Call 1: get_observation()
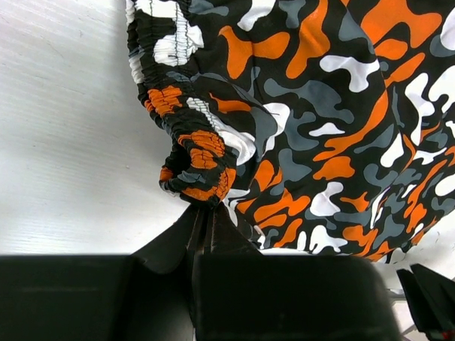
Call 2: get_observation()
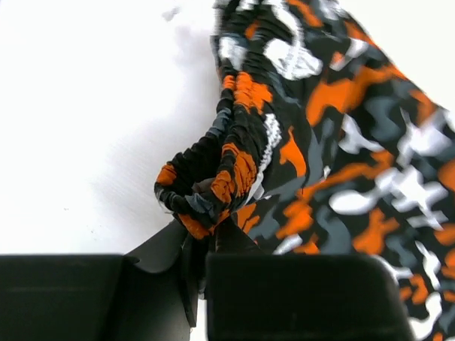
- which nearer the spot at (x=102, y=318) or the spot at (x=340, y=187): the spot at (x=102, y=318)
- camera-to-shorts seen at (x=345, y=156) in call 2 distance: 11.7 inches
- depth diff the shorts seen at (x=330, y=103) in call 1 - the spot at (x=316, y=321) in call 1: 7.8 inches
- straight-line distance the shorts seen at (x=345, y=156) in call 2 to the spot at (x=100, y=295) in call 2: 11.7 inches
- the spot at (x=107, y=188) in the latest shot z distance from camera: 12.4 inches
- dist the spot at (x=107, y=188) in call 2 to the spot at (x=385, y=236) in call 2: 11.6 inches
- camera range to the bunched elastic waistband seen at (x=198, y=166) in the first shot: 5.0 inches
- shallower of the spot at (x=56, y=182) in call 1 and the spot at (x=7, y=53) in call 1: the spot at (x=7, y=53) in call 1
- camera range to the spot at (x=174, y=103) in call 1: 5.8 inches
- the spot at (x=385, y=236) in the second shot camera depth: 11.8 inches
